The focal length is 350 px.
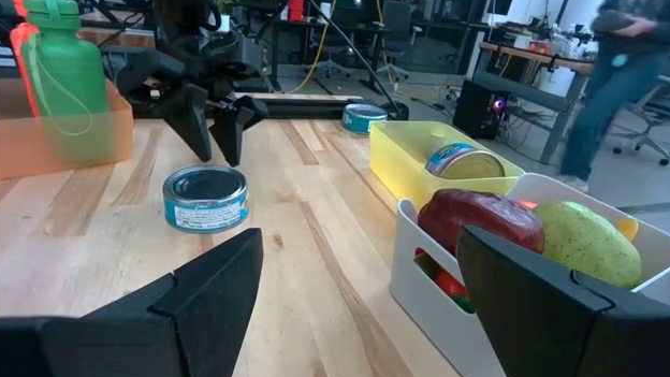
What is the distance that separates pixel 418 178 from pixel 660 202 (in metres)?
3.290

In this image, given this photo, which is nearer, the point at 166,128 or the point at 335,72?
the point at 166,128

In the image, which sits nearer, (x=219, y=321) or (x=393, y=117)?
(x=219, y=321)

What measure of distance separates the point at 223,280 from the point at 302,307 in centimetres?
21.2

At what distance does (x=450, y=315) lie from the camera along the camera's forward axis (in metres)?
0.230

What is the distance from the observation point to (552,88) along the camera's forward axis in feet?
10.589

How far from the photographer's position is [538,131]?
11.388 ft

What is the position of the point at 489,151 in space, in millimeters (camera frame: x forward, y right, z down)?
(398, 176, -42)

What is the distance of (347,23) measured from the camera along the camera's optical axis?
156.25 inches

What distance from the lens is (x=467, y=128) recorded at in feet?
11.440

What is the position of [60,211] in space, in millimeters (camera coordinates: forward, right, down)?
(345, -275, 23)

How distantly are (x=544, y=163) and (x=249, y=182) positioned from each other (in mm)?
3310

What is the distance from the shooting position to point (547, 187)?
348 millimetres

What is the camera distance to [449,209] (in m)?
0.229

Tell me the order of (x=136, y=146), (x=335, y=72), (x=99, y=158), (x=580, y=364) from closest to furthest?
(x=580, y=364), (x=99, y=158), (x=136, y=146), (x=335, y=72)

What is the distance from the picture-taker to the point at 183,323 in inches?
2.44

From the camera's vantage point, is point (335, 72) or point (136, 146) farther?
point (335, 72)

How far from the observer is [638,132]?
3705 millimetres

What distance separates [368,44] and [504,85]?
1.868m

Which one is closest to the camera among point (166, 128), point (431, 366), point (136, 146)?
point (431, 366)

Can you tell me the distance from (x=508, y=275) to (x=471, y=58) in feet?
17.901

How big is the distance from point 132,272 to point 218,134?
20.3 cm

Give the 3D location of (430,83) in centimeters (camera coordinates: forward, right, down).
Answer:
(496.4, 135.6, -150.4)
